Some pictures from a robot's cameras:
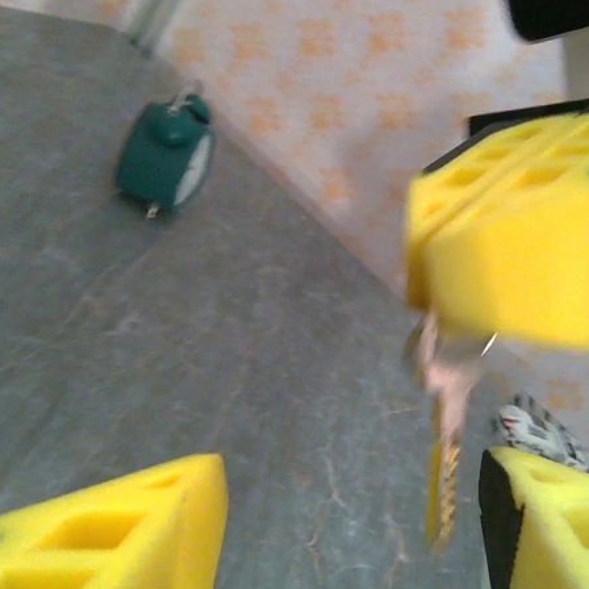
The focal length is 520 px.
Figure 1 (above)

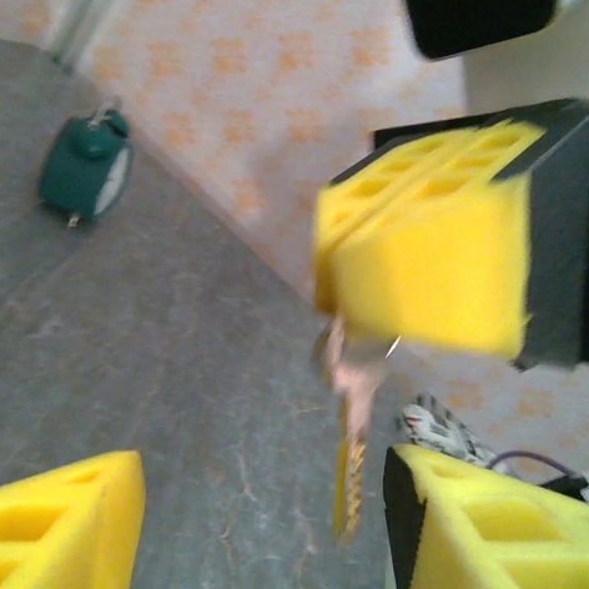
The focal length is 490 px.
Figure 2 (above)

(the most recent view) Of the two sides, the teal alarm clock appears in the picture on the left.
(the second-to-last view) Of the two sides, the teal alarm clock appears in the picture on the left.
